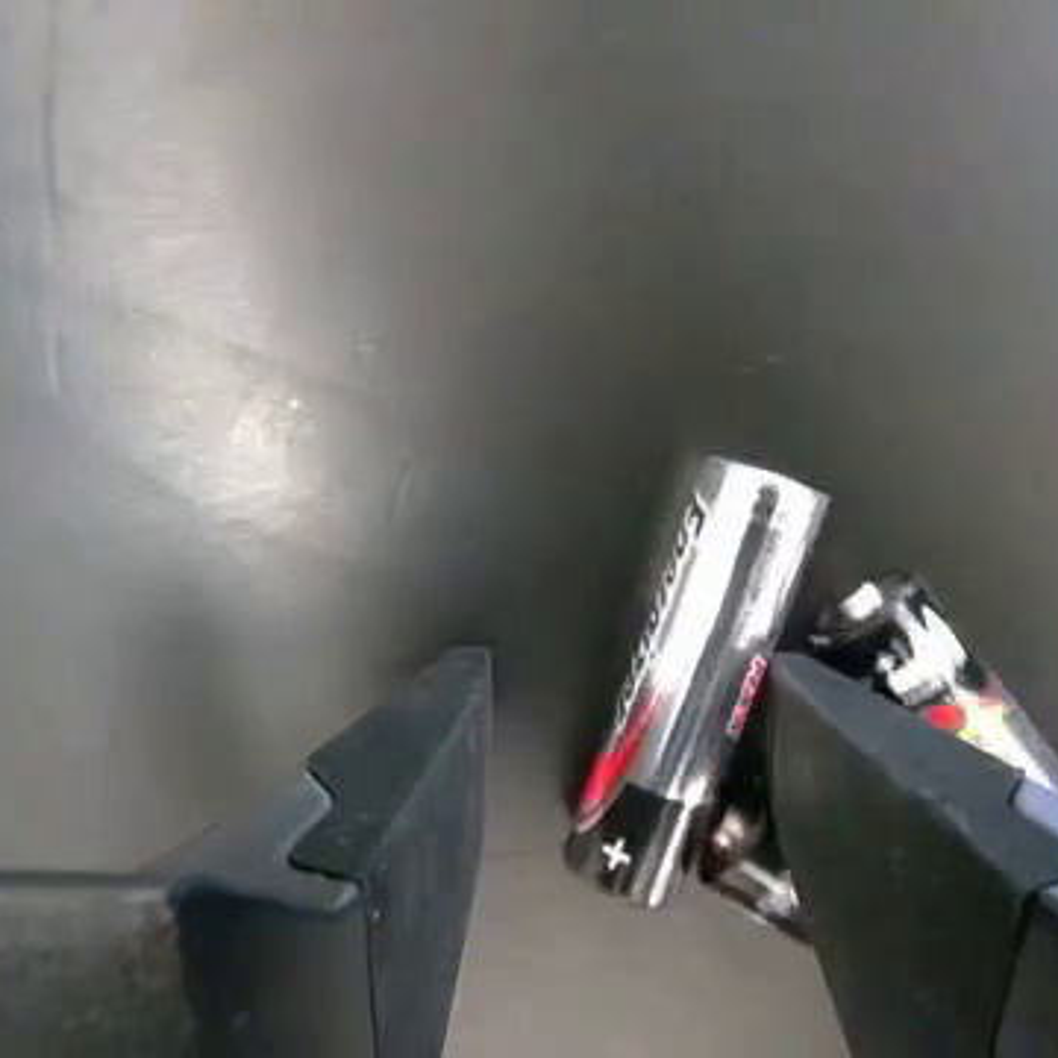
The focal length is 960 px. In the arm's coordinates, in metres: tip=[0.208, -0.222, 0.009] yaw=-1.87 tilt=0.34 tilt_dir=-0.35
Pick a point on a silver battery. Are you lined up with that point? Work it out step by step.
Silver battery: pixel (695, 674)
Going straight down, the gripper lands at: (628, 704)
Gap right in the image ≈ 0.007 m
Gap up in the image ≈ 0.004 m
Image right, in the arm's axes = (cos(yaw), sin(yaw)) = (cos(-1.87), sin(-1.87)) = (-0.295, -0.956)
Image up, in the arm's axes = (-sin(yaw), cos(yaw)) = (0.956, -0.295)
Move = gap right × image right + gap up × image up = 0.007 × (-0.295, -0.956) + 0.004 × (0.956, -0.295) = (0.002, -0.008) m
Goal = tip + move = (0.208, -0.222) + (0.002, -0.008) = (0.210, -0.230) m
Length of the move = √(0.002² + (-0.008)²) = 0.008 m
Lined up (within 0.02 m)? 0.008 < 0.02, so yes
